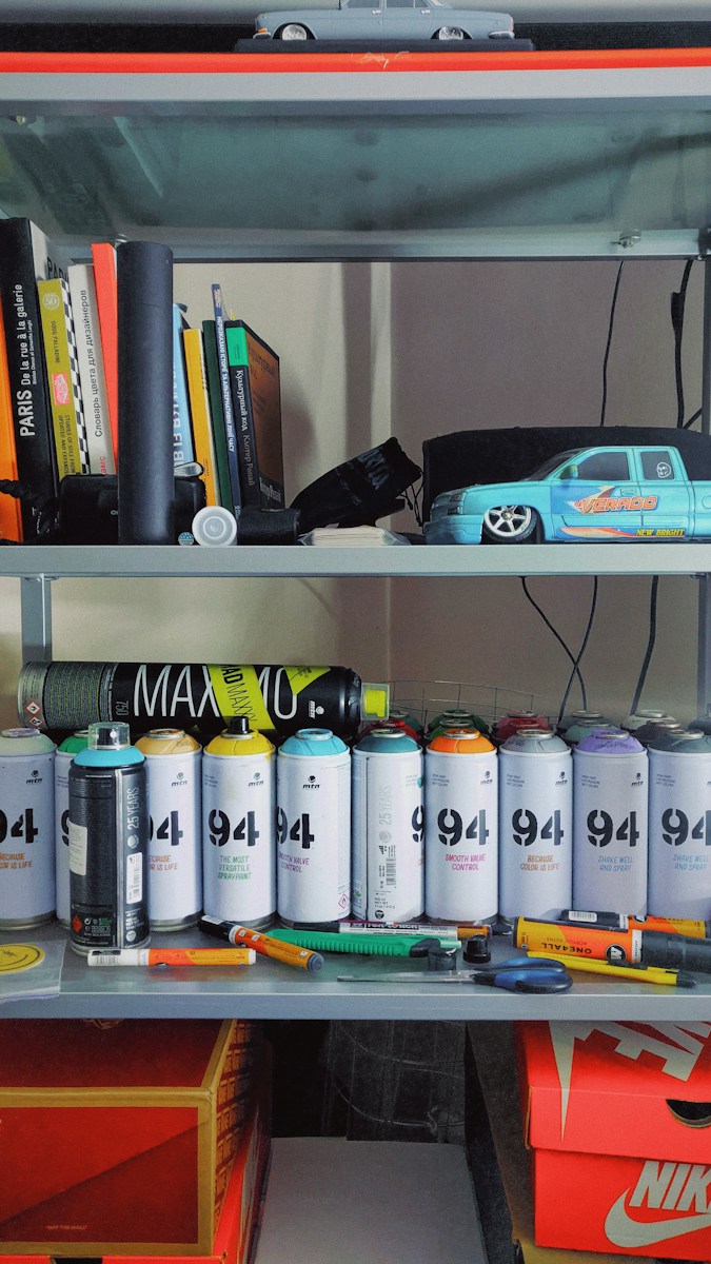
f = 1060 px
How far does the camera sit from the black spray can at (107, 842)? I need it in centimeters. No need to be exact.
87 cm
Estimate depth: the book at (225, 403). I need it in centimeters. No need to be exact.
101 cm
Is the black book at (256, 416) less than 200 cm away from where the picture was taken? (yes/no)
yes
